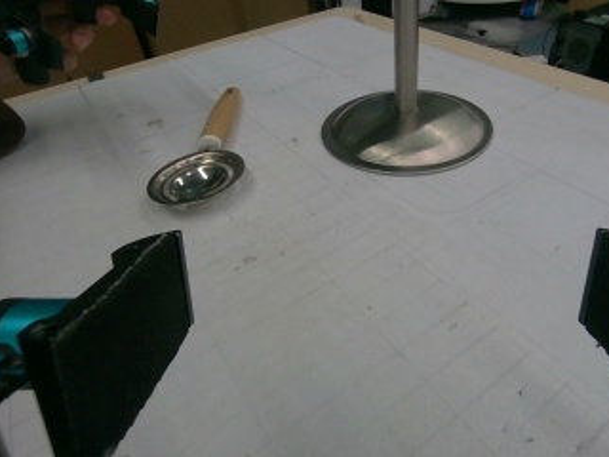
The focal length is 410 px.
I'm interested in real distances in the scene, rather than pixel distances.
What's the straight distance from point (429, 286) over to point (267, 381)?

approx. 0.099m

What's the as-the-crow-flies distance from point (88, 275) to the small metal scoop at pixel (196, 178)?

approx. 0.102m

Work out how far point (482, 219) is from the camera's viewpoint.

approx. 0.256m

